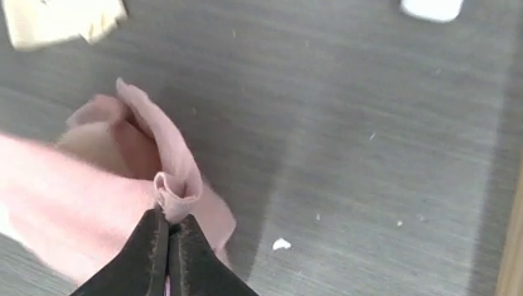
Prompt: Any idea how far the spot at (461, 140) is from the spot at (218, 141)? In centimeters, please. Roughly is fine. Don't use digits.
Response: Fourteen centimetres

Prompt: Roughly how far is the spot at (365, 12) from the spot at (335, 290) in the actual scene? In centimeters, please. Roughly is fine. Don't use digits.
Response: Sixteen centimetres

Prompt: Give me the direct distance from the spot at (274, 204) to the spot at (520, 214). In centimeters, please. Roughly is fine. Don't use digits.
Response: Thirteen centimetres

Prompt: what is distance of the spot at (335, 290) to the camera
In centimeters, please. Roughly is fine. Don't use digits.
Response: Thirty-two centimetres

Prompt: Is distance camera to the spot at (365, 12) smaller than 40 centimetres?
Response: Yes

